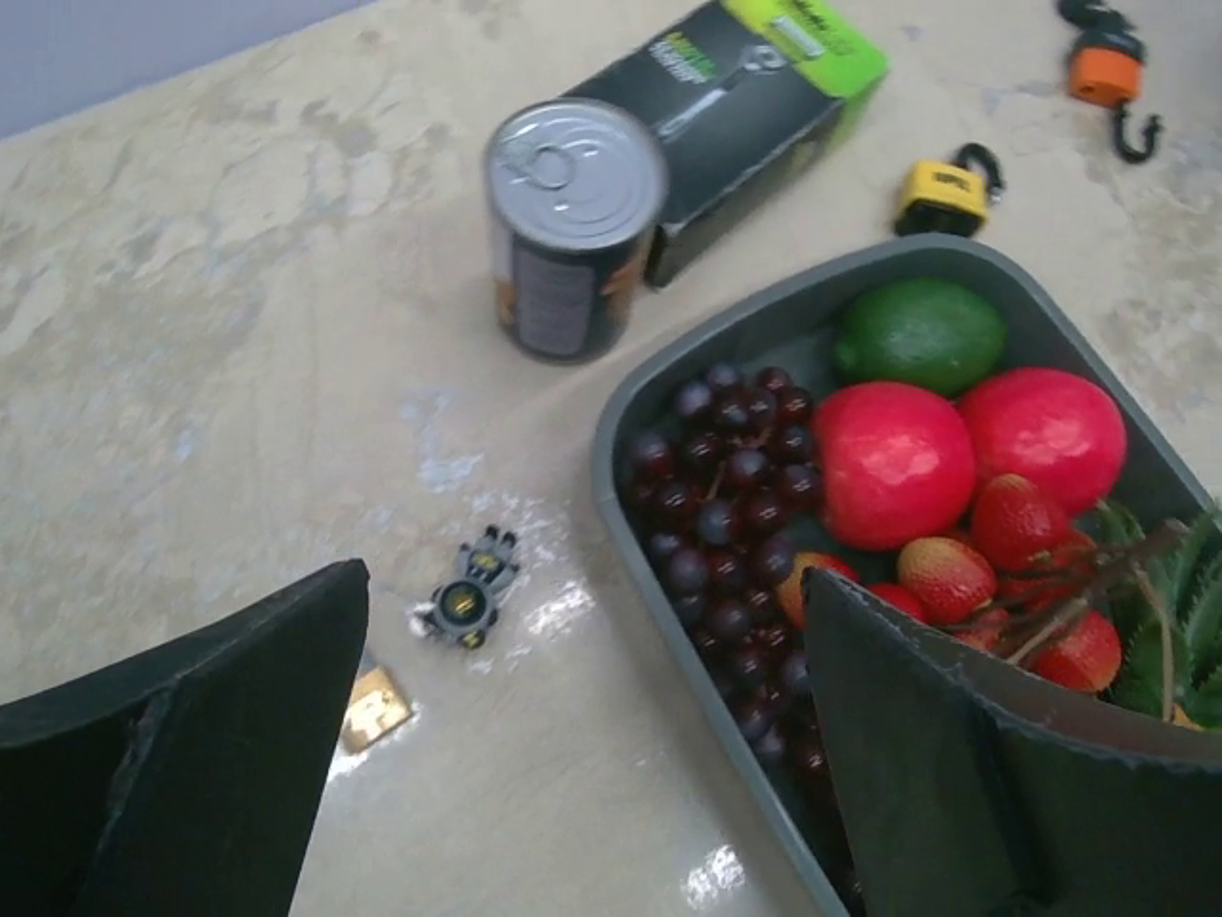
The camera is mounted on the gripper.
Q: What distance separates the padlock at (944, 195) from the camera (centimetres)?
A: approximately 42.3 centimetres
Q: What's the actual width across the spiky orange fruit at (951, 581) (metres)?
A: approximately 0.030 metres
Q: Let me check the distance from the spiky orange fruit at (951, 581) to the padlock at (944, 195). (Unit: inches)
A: approximately 9.4 inches
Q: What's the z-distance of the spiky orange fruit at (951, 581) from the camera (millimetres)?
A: approximately 308 millimetres
